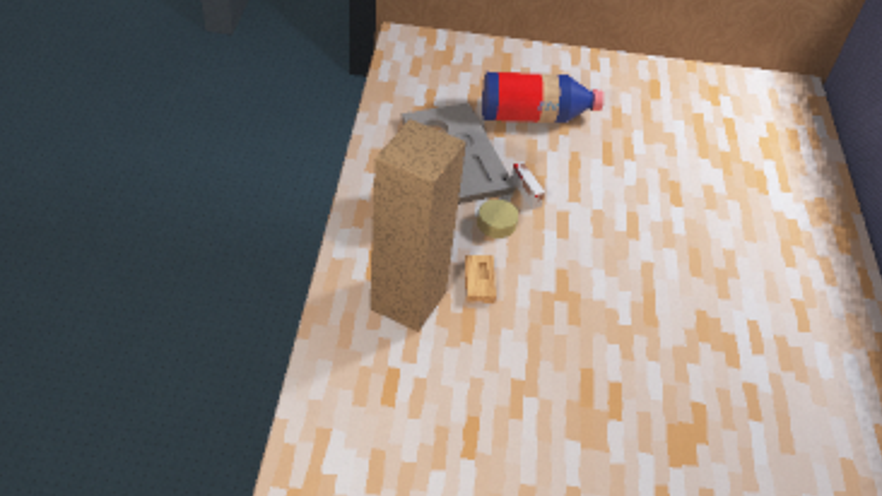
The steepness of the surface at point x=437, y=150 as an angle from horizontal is 1°.
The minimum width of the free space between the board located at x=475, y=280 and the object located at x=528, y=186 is 11 cm.
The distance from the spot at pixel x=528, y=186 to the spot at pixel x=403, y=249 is 28 cm.
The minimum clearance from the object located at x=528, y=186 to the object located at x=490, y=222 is 3 cm.
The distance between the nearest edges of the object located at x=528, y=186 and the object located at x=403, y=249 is 18 cm.
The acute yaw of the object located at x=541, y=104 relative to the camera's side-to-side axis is 2°.
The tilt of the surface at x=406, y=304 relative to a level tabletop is 90°.
